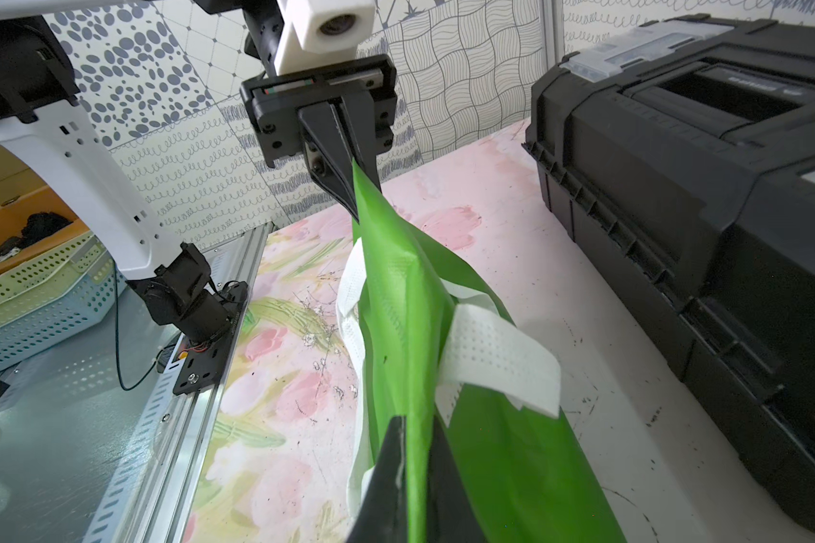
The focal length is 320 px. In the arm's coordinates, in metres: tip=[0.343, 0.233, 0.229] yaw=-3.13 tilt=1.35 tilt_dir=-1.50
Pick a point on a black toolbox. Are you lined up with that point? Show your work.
Black toolbox: pixel (701, 143)
Spot straight below the gripper: below the image
Gap right in the image ≈ 0.178 m
Gap up in the image ≈ 0.155 m
Image right, in the arm's axes = (cos(yaw), sin(yaw)) = (cos(-3.13), sin(-3.13)) = (-1.000, -0.012)
Image up, in the arm's axes = (-sin(yaw), cos(yaw)) = (0.012, -1.000)
Move = gap right * image right + gap up * image up = 0.178 * (-1.000, -0.012) + 0.155 * (0.012, -1.000) = (-0.176, -0.157) m
Target = tip + move = (0.343, 0.233) + (-0.176, -0.157) = (0.167, 0.076) m
Distance to move = sqrt((-0.176)^2 + (-0.157)^2) = 0.236 m
Lined up (within 0.02 m)? 0.236 >= 0.02, so no
